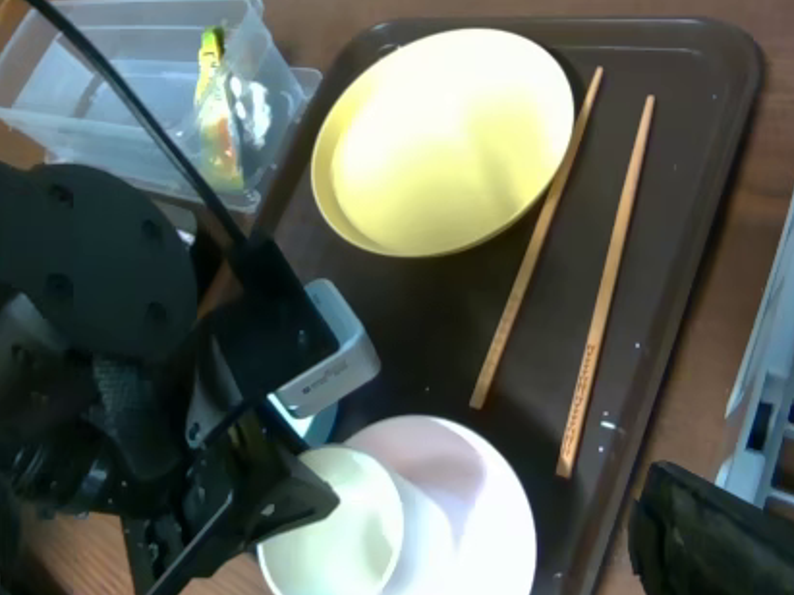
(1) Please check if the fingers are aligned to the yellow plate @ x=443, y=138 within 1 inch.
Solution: Nope
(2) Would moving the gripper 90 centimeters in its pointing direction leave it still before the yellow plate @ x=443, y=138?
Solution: Nope
